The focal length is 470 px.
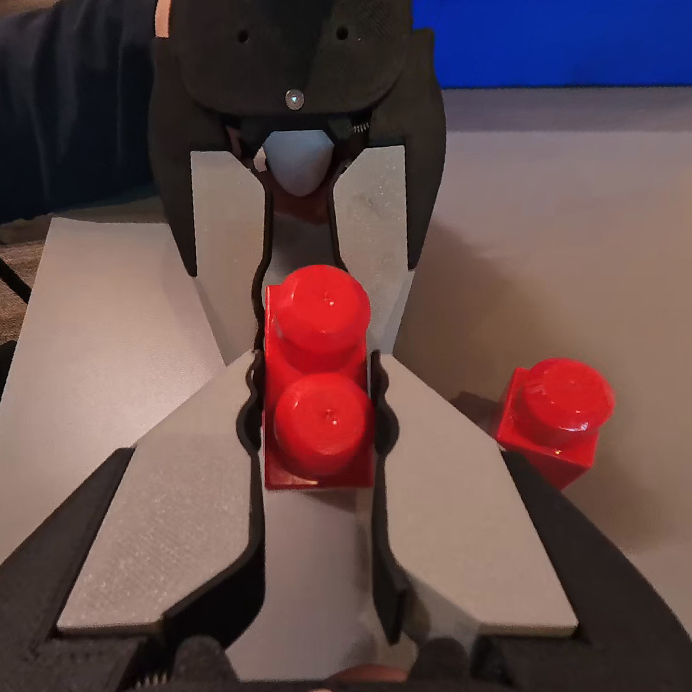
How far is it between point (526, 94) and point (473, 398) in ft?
0.731

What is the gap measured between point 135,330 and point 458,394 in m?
0.168

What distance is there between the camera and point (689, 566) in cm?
17.1

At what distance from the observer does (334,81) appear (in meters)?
0.156

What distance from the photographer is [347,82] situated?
157 millimetres

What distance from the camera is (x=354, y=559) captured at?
176 mm

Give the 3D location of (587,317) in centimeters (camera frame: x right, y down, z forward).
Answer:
(11.4, -1.2, 23.2)

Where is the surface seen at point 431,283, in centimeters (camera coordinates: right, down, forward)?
(4.3, -3.0, 24.9)

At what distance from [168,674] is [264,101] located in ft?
0.510

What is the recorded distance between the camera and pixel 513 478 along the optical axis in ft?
0.284

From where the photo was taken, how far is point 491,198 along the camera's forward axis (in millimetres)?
279

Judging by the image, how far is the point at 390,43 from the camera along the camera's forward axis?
156 mm

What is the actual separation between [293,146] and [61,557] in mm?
155

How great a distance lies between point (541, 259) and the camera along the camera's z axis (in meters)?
0.253

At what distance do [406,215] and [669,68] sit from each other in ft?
0.820

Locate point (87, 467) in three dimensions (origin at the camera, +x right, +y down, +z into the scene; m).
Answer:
(-0.120, 0.057, 0.204)

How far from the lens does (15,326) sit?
121.0 cm
